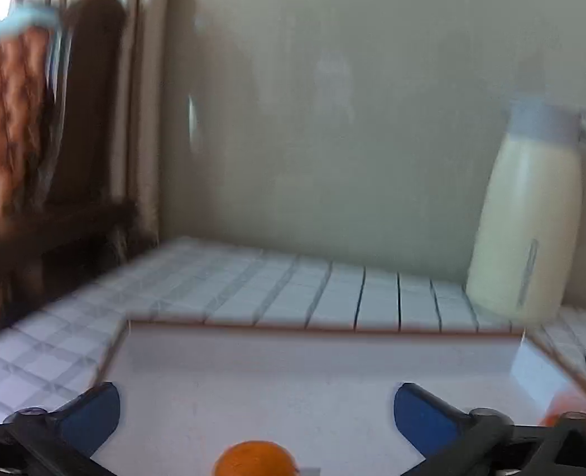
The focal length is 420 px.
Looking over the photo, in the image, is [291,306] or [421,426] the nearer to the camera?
[421,426]

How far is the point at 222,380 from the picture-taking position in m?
0.287

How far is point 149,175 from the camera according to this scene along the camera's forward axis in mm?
646

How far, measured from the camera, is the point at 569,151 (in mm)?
413

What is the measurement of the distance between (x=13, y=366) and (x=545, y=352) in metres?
0.435

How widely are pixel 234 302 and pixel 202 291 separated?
44 millimetres

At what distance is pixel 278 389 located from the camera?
0.939 ft

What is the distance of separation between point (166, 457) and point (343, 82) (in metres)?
0.545

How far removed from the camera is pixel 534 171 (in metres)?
0.425

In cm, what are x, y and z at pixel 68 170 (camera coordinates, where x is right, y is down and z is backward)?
(-31.3, -10.4, -52.8)

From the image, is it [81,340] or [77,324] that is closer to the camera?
[81,340]

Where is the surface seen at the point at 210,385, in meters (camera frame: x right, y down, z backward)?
(-0.058, 0.104, -0.278)

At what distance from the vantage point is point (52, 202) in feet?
1.651

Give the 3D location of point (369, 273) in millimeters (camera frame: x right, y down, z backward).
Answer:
(109, 50, -586)

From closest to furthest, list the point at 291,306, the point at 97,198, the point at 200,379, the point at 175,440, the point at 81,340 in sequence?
1. the point at 175,440
2. the point at 200,379
3. the point at 81,340
4. the point at 291,306
5. the point at 97,198

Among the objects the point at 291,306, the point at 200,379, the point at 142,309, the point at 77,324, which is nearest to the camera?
the point at 200,379

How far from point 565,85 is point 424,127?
0.245 metres

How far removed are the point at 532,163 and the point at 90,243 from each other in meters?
0.600

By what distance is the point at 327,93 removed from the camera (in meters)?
0.600

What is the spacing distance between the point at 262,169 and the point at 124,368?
438 mm

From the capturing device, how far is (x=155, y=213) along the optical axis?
0.665m

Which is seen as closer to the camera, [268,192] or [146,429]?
[146,429]

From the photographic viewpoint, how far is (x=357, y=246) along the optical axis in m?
0.631
